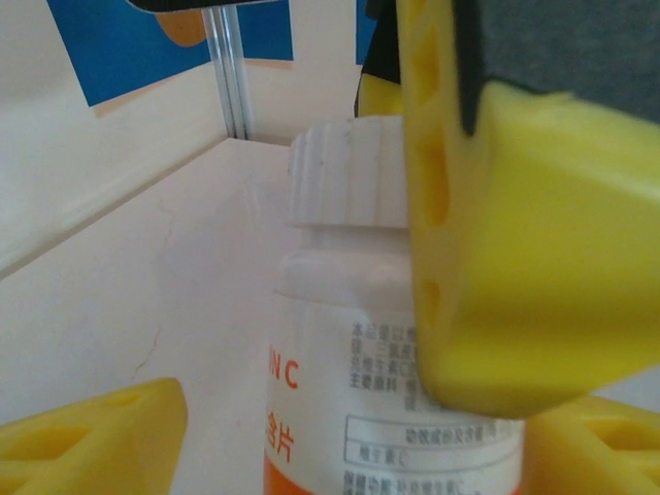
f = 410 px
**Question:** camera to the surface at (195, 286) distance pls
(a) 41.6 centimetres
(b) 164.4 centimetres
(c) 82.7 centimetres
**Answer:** (a) 41.6 centimetres

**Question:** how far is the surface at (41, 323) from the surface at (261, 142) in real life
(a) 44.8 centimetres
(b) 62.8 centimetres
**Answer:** (a) 44.8 centimetres

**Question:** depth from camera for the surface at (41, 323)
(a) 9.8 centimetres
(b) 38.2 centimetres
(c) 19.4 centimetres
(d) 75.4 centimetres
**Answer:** (b) 38.2 centimetres

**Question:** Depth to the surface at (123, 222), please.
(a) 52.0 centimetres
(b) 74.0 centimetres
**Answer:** (a) 52.0 centimetres

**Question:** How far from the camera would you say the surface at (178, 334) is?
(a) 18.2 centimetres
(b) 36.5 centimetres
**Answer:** (b) 36.5 centimetres

